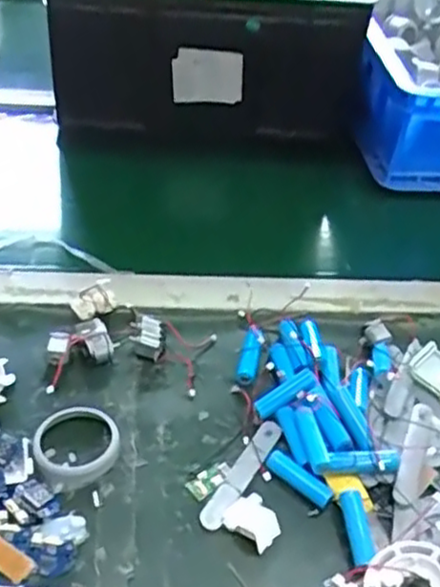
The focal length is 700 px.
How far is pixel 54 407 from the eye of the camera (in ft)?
1.655

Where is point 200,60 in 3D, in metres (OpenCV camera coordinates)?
(-0.021, -0.253, 0.754)

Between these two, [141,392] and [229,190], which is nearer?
[141,392]

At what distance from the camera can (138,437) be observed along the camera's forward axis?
0.497 m

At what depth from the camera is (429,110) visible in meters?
0.696

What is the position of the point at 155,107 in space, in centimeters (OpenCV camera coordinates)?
(-7.3, -20.9, 77.8)

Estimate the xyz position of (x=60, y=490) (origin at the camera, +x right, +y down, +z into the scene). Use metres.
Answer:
(-0.104, 0.128, 0.455)

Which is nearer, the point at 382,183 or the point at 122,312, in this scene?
the point at 122,312

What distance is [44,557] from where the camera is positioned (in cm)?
41.8

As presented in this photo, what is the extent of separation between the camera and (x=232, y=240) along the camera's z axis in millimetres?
836

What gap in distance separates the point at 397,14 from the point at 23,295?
0.604m

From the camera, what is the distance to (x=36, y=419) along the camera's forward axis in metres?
0.497

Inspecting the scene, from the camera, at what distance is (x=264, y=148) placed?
0.808 meters

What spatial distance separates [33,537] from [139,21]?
52.7 cm

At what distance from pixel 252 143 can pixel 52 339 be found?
37.9 centimetres

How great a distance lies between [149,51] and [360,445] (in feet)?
1.555

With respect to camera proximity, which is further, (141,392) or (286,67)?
(286,67)

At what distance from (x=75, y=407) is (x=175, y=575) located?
0.453ft

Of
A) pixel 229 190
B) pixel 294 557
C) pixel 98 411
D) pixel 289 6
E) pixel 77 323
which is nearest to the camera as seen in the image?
pixel 294 557

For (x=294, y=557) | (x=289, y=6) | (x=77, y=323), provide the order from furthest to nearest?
(x=289, y=6) → (x=77, y=323) → (x=294, y=557)

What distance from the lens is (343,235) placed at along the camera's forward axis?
32.40 inches

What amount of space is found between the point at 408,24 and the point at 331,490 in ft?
2.028

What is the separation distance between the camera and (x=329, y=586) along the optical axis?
0.424 metres
